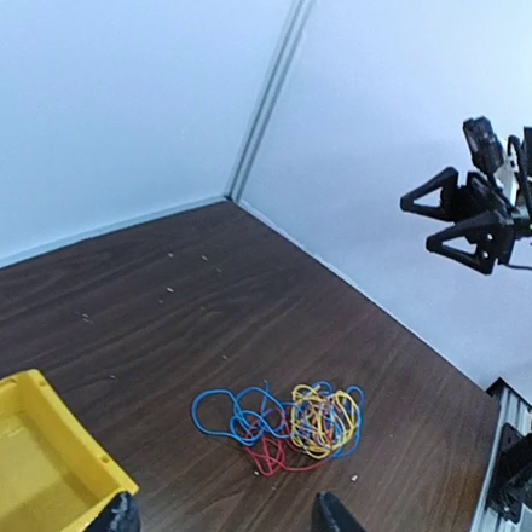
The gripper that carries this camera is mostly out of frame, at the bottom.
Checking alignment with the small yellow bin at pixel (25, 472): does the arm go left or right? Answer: Going by the photo, left.
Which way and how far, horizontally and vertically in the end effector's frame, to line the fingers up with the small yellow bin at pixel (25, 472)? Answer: It's 18.4 cm to the left and 19.3 cm down in the gripper's frame.
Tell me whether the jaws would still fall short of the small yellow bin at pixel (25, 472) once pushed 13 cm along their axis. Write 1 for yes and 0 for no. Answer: 1
